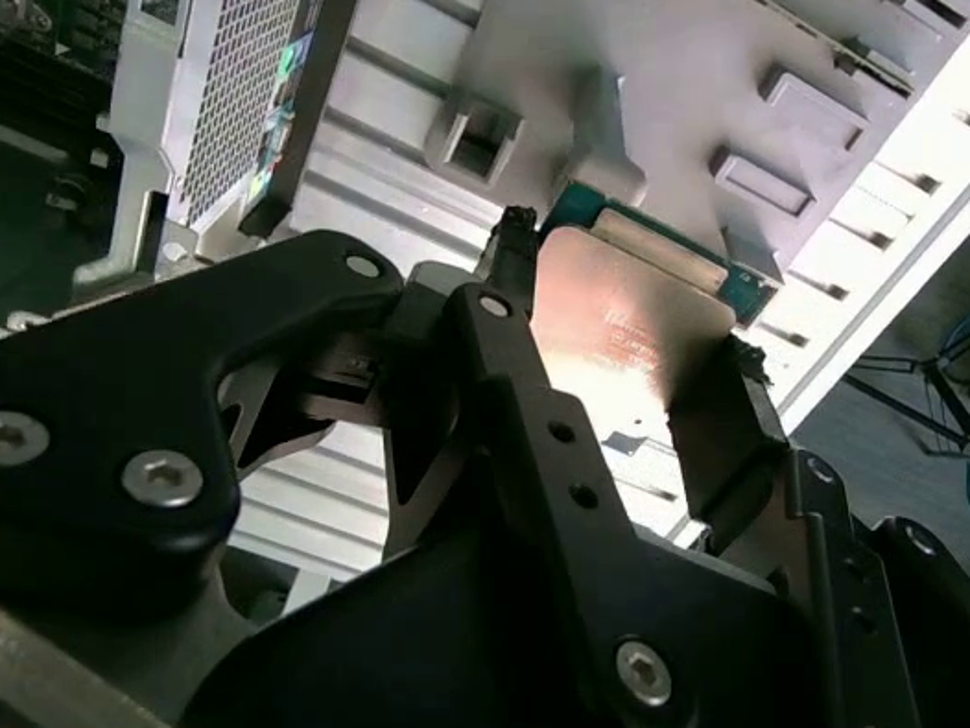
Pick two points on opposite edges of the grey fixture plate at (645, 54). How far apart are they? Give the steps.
Real size ~ 22.3 cm
Opposite edges: (483, 18), (905, 113)
Apparent size = sqrt((905 - 483)**2 + (113 - 18)**2) = 433 px
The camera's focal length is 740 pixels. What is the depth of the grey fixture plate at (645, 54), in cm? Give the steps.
Depth = focal length * real size / apparent size = 740 * 22.3 / 433 = 38.1 cm
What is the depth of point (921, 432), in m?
1.596
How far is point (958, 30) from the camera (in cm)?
33.5
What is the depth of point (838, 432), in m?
1.605
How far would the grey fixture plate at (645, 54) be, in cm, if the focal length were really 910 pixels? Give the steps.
Depth = focal length * real size / apparent size = 910 * 22.3 / 433 = 46.9 cm
